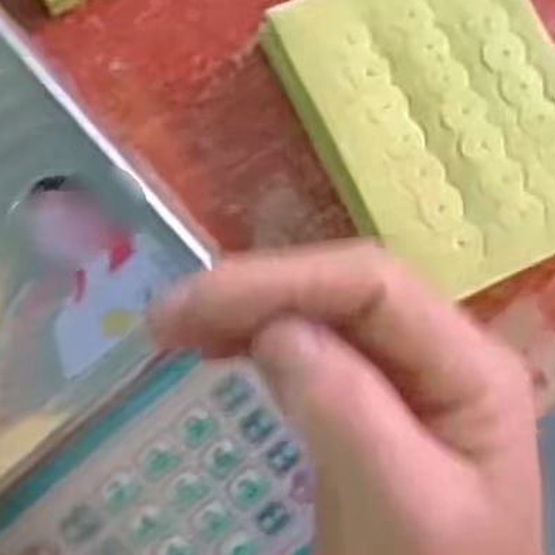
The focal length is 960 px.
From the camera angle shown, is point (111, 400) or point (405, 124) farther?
point (405, 124)

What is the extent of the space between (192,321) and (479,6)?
0.269 metres

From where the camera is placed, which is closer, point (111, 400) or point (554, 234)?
point (111, 400)

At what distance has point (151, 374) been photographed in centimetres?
34.6

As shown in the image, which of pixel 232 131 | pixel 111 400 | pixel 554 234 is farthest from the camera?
pixel 232 131

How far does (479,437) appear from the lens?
23.2 cm

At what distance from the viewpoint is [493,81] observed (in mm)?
435

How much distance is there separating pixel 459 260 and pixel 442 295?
18 millimetres

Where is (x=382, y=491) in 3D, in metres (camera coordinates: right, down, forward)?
(0.024, 0.049, 0.222)

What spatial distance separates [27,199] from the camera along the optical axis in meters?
0.347

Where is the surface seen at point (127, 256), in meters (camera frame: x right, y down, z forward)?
(-0.053, -0.008, 0.342)

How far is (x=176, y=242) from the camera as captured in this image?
0.345m

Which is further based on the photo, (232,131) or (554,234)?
(232,131)

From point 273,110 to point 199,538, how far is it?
0.205 metres

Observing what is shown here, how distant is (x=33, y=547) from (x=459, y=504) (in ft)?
0.599

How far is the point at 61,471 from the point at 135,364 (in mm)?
46

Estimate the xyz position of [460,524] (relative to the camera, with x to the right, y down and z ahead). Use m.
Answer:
(0.043, 0.057, 0.224)

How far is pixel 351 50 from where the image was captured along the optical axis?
44.0 centimetres

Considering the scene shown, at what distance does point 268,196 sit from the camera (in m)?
0.454

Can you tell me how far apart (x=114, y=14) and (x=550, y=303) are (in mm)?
256

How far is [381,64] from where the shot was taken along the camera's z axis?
1.432 feet

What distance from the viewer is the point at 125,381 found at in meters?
0.342

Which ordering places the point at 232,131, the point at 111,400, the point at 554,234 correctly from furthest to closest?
1. the point at 232,131
2. the point at 554,234
3. the point at 111,400
